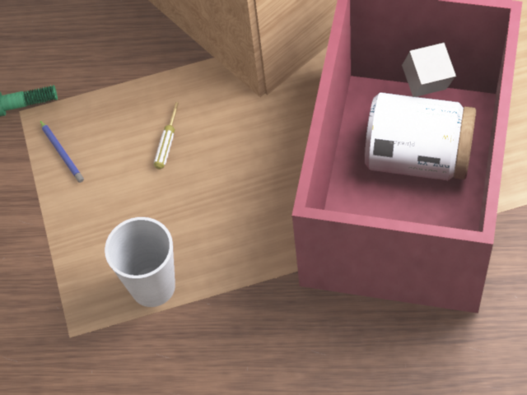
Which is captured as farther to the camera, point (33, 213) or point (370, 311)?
point (33, 213)

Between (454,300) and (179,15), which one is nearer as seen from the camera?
(454,300)

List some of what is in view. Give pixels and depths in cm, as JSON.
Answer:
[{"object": "cube", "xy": [428, 70], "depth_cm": 133.6}, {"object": "jar", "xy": [419, 137], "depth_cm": 133.4}]

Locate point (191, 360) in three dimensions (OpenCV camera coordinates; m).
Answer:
(-0.079, 0.178, 1.317)

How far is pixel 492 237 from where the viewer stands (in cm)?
117.5

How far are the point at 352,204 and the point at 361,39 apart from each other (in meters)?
0.194

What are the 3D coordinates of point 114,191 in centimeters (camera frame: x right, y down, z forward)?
(-17.8, -0.7, 142.7)

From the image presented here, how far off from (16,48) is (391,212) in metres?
0.532

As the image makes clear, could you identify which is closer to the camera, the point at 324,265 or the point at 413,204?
the point at 324,265

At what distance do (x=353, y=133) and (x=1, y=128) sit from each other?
43.4 cm

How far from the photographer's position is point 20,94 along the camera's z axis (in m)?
1.474

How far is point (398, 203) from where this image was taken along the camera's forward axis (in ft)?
4.557

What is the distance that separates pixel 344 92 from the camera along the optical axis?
1434mm

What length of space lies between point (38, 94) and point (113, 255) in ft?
0.939

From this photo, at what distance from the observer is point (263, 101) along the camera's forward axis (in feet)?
4.836

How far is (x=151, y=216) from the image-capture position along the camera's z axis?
1.408 meters

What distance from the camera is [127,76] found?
150.8 cm

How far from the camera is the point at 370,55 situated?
1.434m
